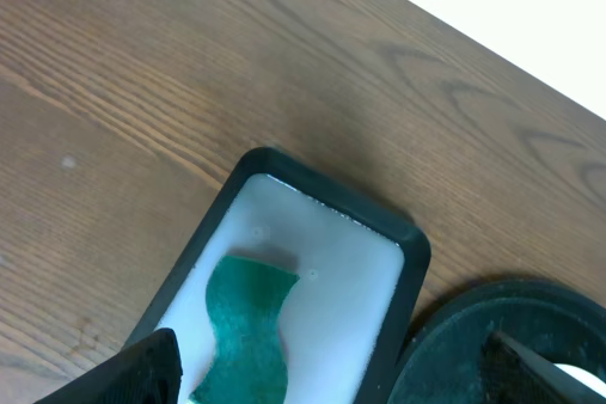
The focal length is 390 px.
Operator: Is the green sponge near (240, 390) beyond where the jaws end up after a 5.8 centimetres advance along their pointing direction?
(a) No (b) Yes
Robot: (b)
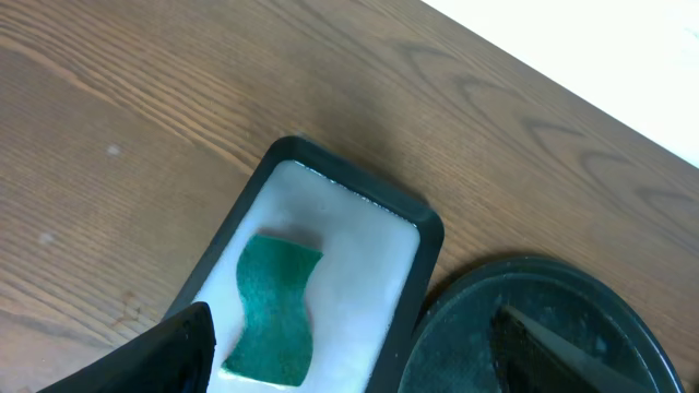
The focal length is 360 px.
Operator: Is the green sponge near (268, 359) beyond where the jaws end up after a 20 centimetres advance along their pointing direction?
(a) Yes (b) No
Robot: (b)
